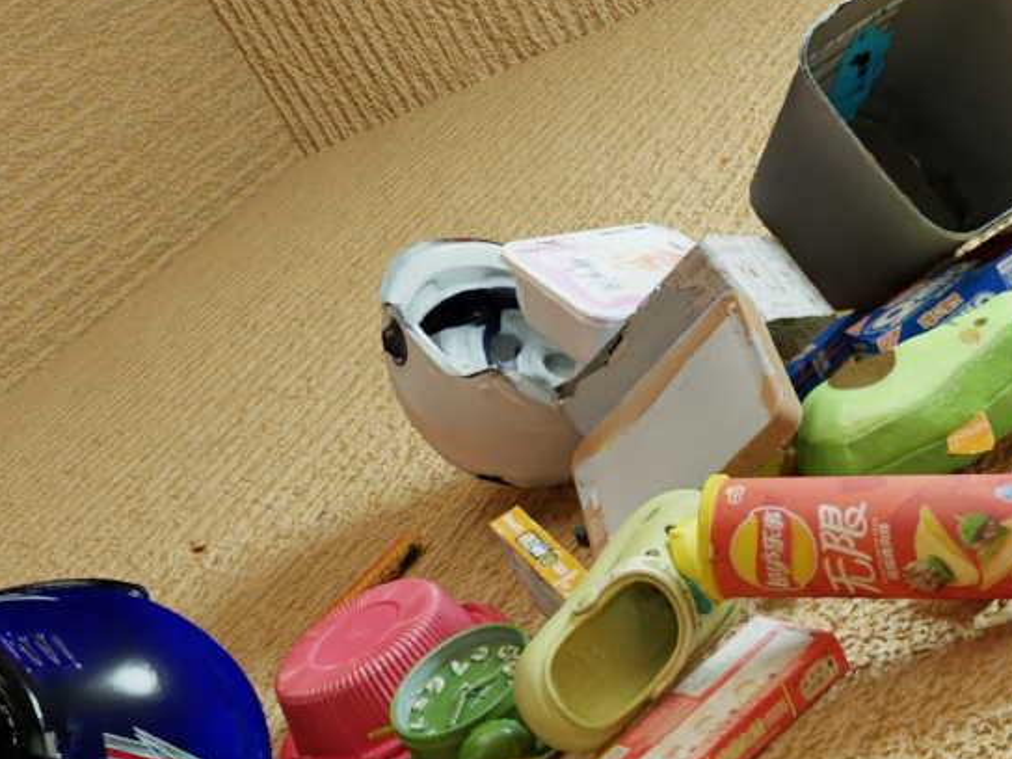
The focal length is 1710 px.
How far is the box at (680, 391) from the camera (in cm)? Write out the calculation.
Edges: (813, 283), (585, 530)
Real span ≈ 22.9 cm
Span in the image = sqrt((813 - 585)^2 + (530 - 283)^2) = 336 px
Depth = focal length * real span / span in the image = 1710 * 22.9 / 336 = 116.5 cm
